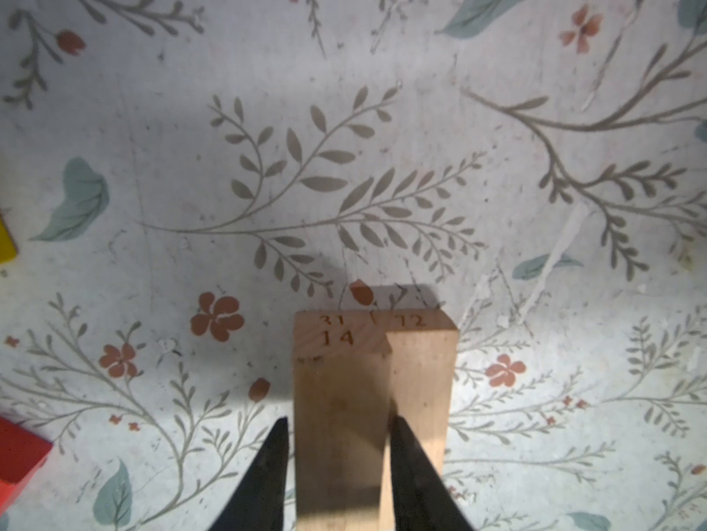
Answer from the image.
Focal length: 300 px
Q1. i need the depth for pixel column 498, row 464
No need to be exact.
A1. 0.13 m

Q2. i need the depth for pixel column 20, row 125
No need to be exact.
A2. 0.08 m

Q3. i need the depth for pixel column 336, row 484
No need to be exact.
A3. 0.08 m

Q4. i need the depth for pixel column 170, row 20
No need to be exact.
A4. 0.07 m

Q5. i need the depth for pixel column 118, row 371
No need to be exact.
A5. 0.10 m

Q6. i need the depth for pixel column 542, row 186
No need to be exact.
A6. 0.10 m

